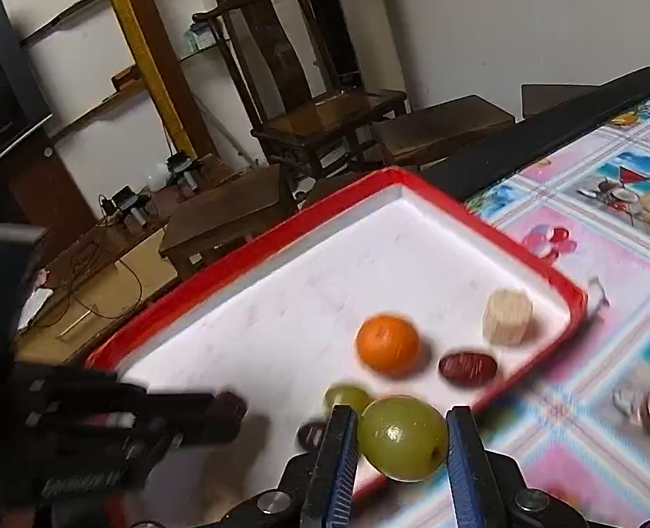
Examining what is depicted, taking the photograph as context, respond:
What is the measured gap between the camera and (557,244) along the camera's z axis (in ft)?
0.952

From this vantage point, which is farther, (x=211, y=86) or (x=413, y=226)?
(x=211, y=86)

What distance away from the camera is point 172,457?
251 mm

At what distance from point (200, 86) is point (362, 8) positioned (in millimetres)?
792

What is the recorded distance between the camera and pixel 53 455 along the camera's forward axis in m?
0.137

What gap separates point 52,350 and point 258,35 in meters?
1.469

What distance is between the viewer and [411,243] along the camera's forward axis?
1.068 ft

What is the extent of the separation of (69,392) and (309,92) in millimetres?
1623

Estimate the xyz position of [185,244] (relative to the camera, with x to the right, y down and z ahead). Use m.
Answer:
(-0.382, -0.058, 1.153)

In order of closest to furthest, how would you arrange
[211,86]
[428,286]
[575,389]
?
[575,389]
[428,286]
[211,86]

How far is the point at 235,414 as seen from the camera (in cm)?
22.5

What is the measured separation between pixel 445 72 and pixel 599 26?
2.708ft

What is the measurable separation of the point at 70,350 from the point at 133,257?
49.6 cm

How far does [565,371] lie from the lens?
0.214 m

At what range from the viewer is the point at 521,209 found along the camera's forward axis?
33.3cm

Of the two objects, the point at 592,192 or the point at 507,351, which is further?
the point at 592,192

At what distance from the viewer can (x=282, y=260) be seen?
1.153 ft

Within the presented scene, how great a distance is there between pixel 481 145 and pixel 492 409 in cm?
31.0

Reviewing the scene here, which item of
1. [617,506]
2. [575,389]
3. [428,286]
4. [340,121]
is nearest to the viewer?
[617,506]

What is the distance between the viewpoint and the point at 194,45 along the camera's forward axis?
170.8 centimetres

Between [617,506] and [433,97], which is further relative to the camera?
[433,97]

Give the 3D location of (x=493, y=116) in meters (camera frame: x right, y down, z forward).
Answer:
(0.459, -0.430, 1.122)

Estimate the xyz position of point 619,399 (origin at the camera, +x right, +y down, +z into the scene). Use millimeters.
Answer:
(156, 71, 187)
